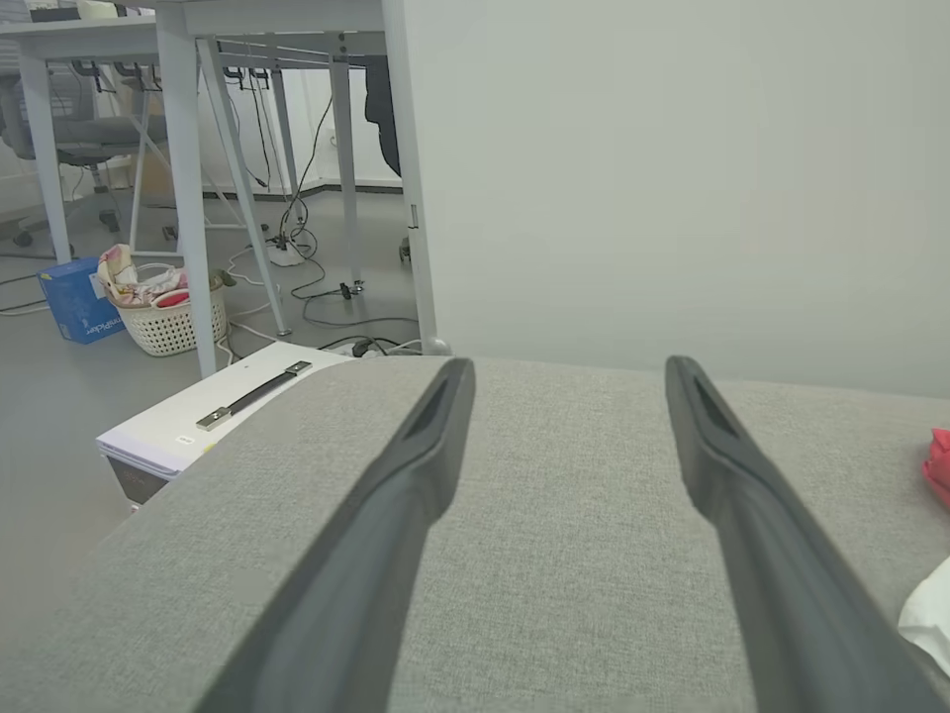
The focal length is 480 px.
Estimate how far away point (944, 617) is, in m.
0.234
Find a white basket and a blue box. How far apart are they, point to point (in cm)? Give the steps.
White basket: pixel (160, 325), depth ≈ 115.8 cm
Blue box: pixel (86, 315), depth ≈ 122.4 cm
Offset in the image plane ≈ 26.6 cm
Depth offset = 122.4 − 115.8 = 6.6 cm
Straight-line distance = √(offset in the image plane² + depth offset²) = √(26.6² + 6.6²) = 27.4 cm
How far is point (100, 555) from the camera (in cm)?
28.6
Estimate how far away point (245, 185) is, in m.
1.172
